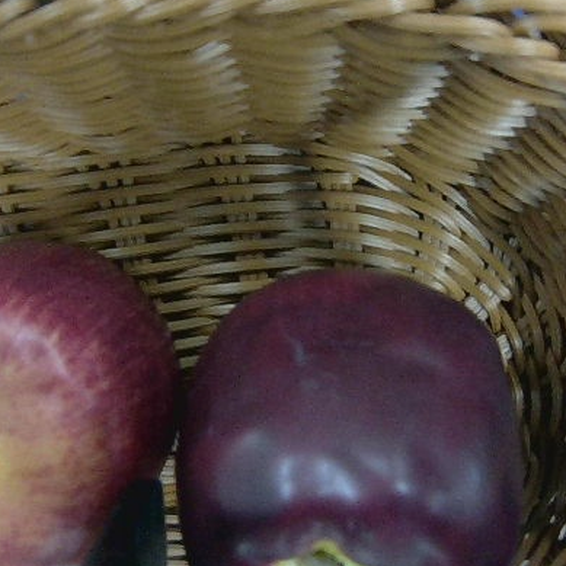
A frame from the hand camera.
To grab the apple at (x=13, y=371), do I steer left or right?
left
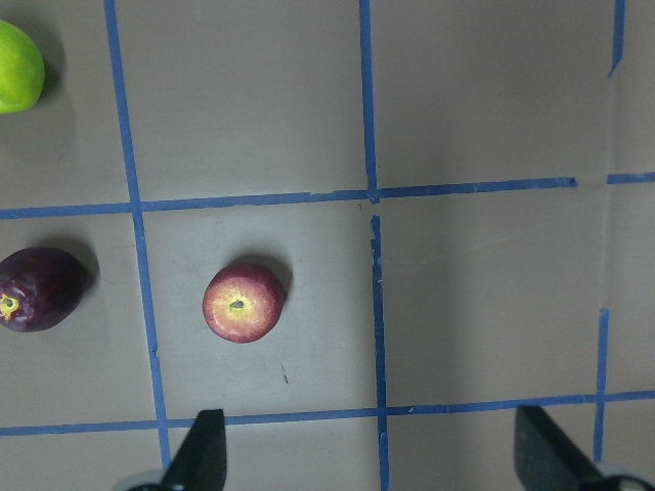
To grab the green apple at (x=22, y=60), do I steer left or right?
left
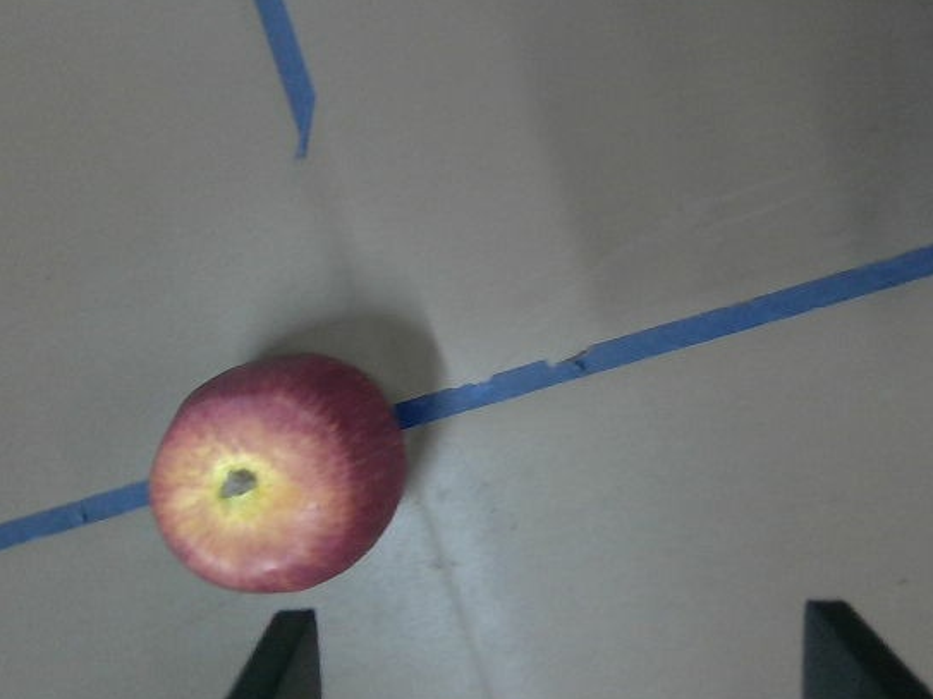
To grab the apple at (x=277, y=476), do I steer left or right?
left
